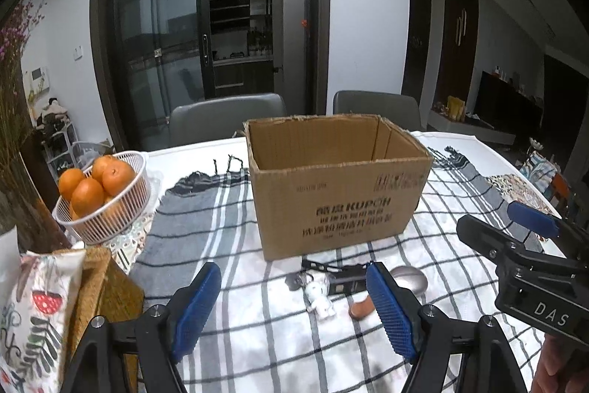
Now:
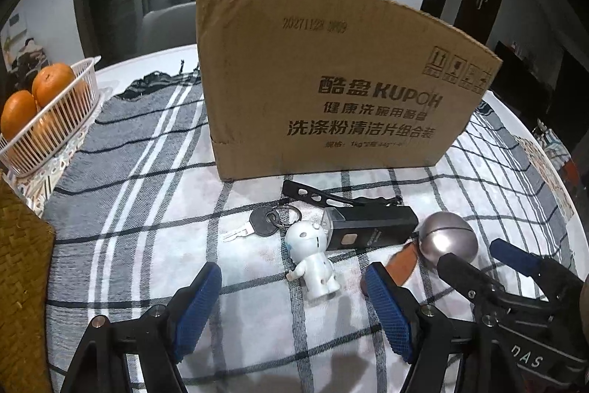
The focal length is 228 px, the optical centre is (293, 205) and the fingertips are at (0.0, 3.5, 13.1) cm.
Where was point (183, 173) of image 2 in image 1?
[240, 257]
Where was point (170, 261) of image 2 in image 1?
[240, 307]
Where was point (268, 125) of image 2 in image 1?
[292, 233]
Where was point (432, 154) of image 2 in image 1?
[397, 227]
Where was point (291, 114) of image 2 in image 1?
[303, 227]
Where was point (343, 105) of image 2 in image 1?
[330, 218]
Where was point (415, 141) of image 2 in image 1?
[380, 224]
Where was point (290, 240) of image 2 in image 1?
[307, 291]
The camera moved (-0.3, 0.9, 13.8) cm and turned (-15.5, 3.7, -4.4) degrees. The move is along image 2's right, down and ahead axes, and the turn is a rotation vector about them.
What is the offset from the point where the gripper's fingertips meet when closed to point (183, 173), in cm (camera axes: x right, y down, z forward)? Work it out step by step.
Match in image 1: (240, 257)
Lens distortion: too large to triangulate
Depth by eye ≈ 18.4 cm
Right of the camera ≈ -9.7 cm
Down from the camera ≈ -2.8 cm
Offset = (right, down, depth) - fingertips = (-9.7, -2.8, 18.4) - (0.0, 3.5, 13.1) = (-9.7, -6.3, 5.3) cm
If I closed now, would that point be between the fingertips? no
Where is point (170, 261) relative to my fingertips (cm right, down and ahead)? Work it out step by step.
Match in image 1: (240, 307)
Lens distortion: too large to triangulate
Depth by eye ≈ 14.1 cm
Right of the camera ≈ -8.6 cm
Down from the camera ≈ 4.0 cm
Offset = (right, down, depth) - fingertips = (-8.6, 4.0, 14.1) - (0.0, 3.5, 13.1) = (-8.6, 0.5, 1.0) cm
If I closed now, would that point be between the fingertips? no
